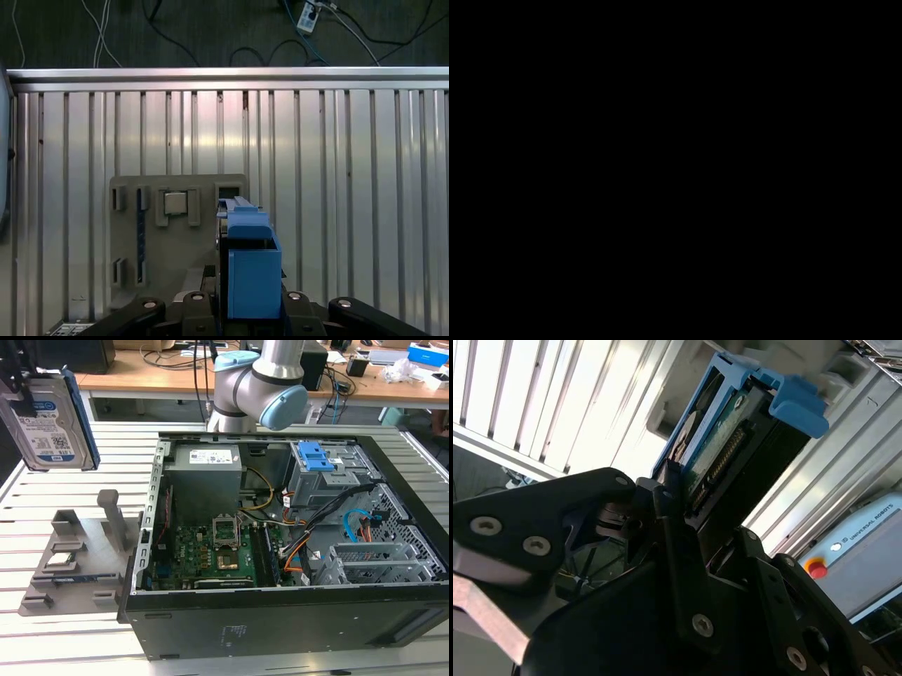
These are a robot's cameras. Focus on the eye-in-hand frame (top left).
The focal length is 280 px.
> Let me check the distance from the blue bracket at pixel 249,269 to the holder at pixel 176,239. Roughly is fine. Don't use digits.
thirty-two centimetres
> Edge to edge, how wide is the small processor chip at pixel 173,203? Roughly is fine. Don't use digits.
three centimetres
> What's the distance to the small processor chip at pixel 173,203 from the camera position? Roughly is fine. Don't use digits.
forty-one centimetres
